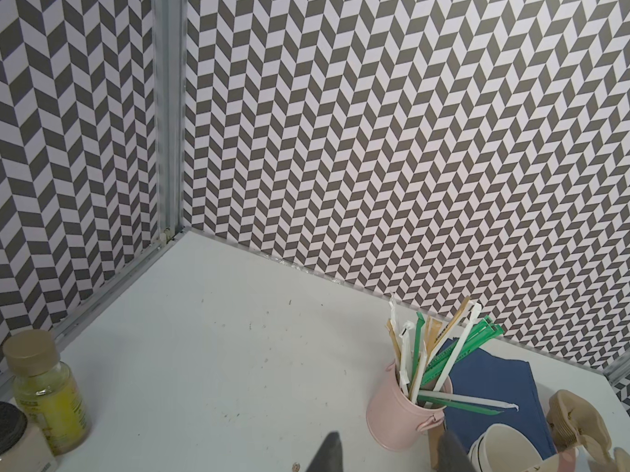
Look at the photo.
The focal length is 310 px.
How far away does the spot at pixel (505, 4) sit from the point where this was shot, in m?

0.448 meters or so.

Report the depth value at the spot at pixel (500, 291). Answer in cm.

That's 65.8 centimeters.

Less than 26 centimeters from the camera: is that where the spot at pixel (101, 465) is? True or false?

False

